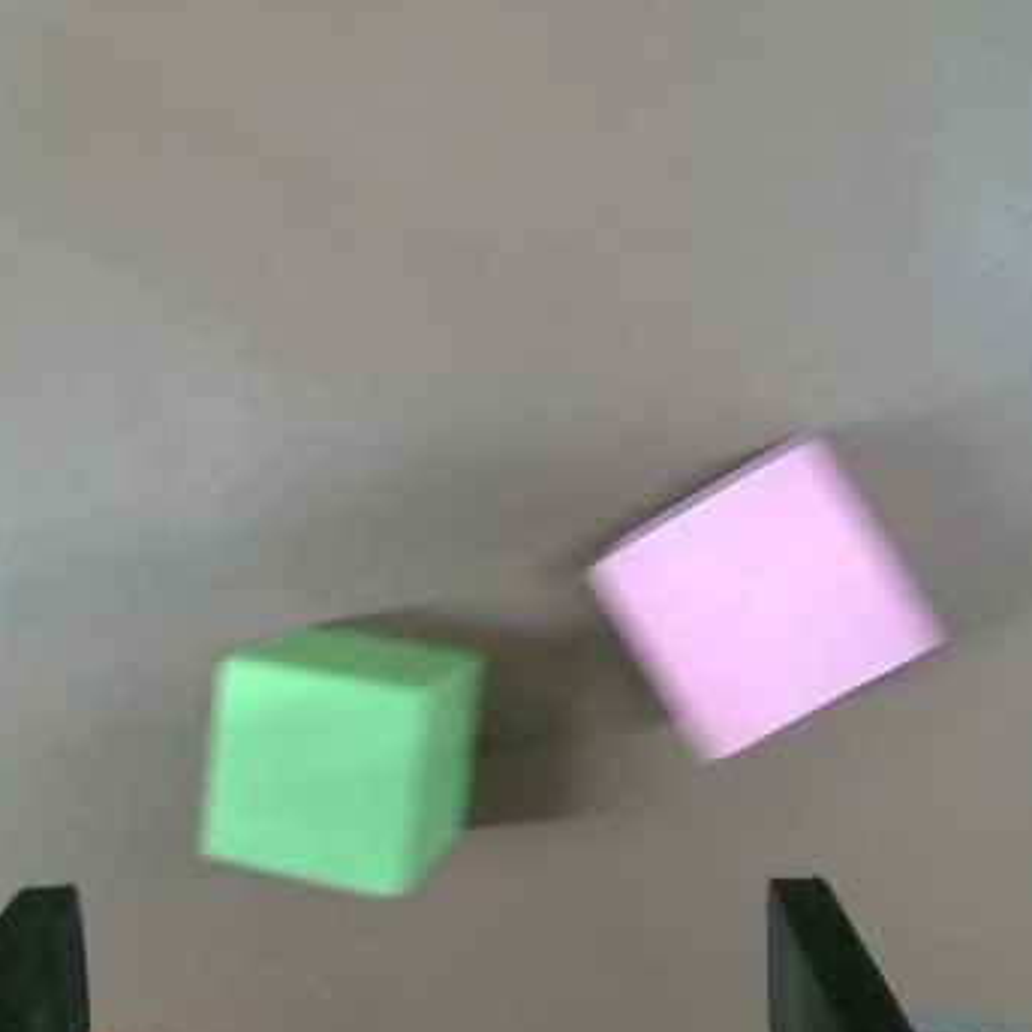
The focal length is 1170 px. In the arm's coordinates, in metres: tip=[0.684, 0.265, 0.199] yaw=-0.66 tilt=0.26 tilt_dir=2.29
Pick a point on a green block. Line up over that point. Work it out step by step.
Green block: at (344, 756)
Where the gripper would land: (633, 624)
Error right in the image ≈ -0.071 m
Error up in the image ≈ -0.027 m
Image right, in the arm's axes = (cos(yaw), sin(yaw)) = (cos(-0.66), sin(-0.66)) = (0.790, -0.613)
Image up, in the arm's axes = (-sin(yaw), cos(yaw)) = (0.613, 0.790)
Move = error right × image right + error up × image up = -0.071 × (0.790, -0.613) + (-0.027) × (0.613, 0.790) = (-0.073, 0.022) m
New position = tip + move = (0.684, 0.265) + (-0.073, 0.022) = (0.611, 0.287) m
Distance to move = √((-0.073)² + 0.022²) = 0.076 m
Lined up before the move (within 0.02 m)? 0.076 ≥ 0.02, so no
